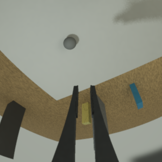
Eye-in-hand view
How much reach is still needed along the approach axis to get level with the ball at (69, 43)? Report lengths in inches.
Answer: 7.2
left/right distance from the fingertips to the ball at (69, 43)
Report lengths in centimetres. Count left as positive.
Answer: 3.8
